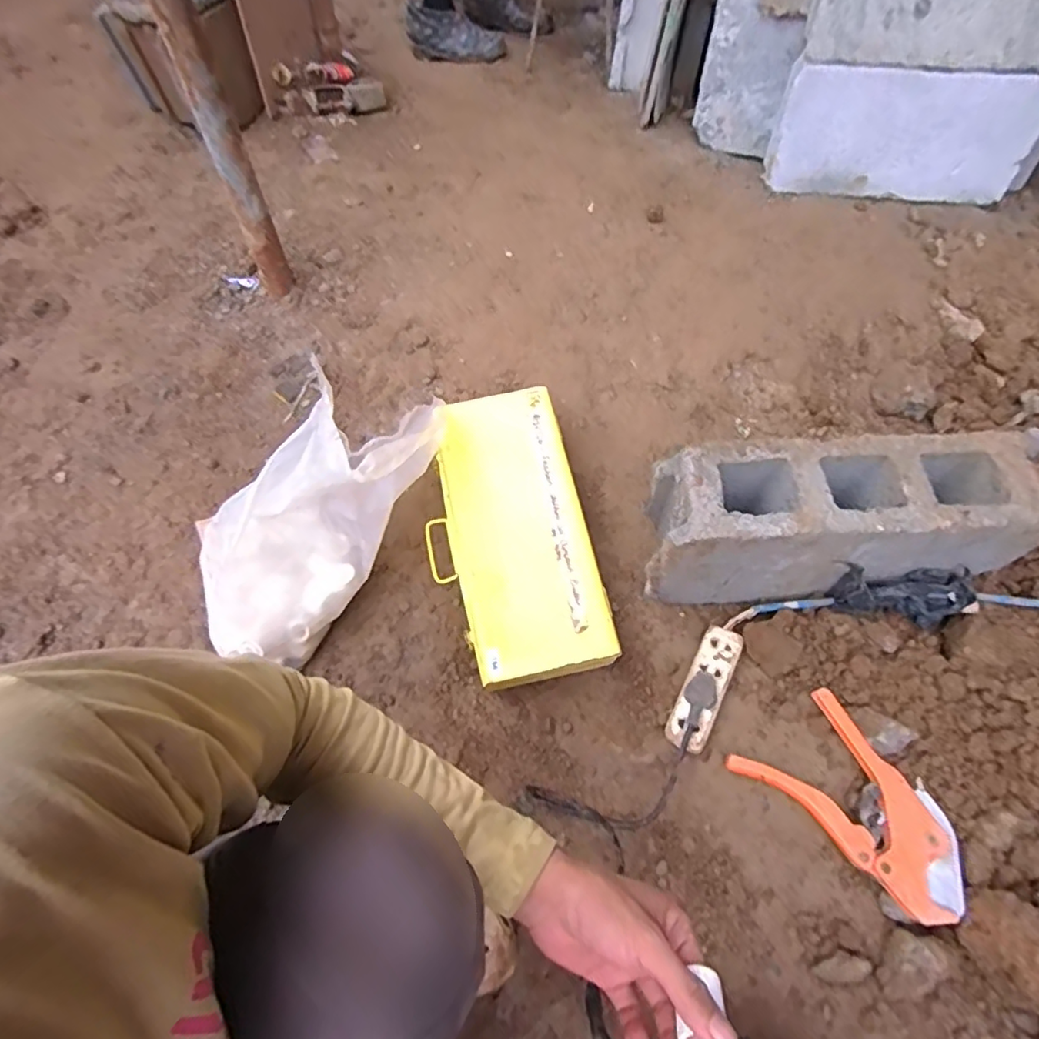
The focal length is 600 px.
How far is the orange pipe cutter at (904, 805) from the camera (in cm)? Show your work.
Opposite edges: (743, 756), (950, 925)
Real size parallel to the image plane ≈ 26.7 cm
Size in pixels = √((950 − 743)² + (925 − 756)²) = 267 px
Depth = focal length × real size ÷ size in pixels = 600 × 26.7 ÷ 267 = 60.0 cm
